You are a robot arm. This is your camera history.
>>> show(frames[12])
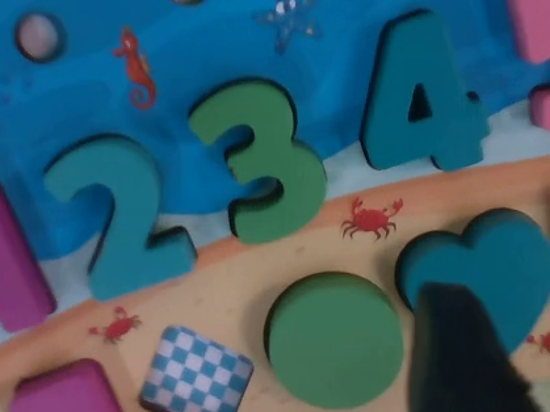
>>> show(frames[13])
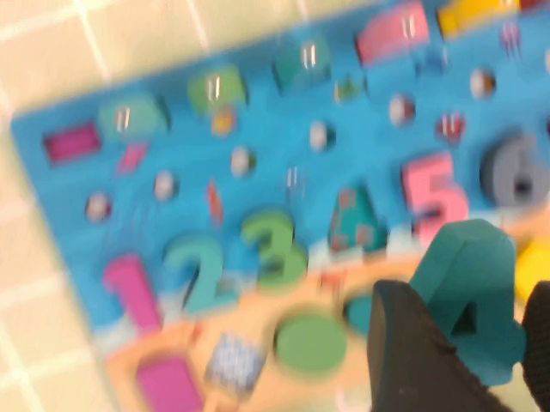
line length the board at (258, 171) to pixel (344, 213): 5cm
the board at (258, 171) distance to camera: 24cm
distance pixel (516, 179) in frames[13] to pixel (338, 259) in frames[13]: 9cm
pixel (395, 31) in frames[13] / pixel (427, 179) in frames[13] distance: 7cm
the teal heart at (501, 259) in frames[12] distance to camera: 19cm
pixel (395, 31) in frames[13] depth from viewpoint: 24cm
